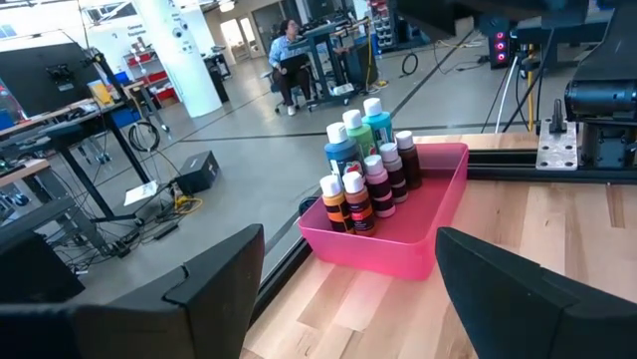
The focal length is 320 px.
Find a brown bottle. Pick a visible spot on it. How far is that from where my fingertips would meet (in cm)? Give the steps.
Where the fingertips would meet: pixel (351, 238), depth ≈ 11.0 cm
Brown bottle: pixel (408, 153), depth ≈ 53.0 cm
Ahead = object depth - fingertip depth = 53.0 - 11.0 = 42.0 cm
Right of the fingertips ≈ 13.3 cm
Down from the fingertips ≈ -6.7 cm
Distance = √(ahead² + right² + down²) = √(42.0² + 13.3² + (-6.7)²) = 44.6 cm
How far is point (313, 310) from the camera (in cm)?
40.0
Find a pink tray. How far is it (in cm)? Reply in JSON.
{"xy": [394, 253], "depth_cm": 37.6}
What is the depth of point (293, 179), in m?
2.74
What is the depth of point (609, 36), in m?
0.39
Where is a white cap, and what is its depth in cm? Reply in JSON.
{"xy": [352, 179], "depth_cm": 45.6}
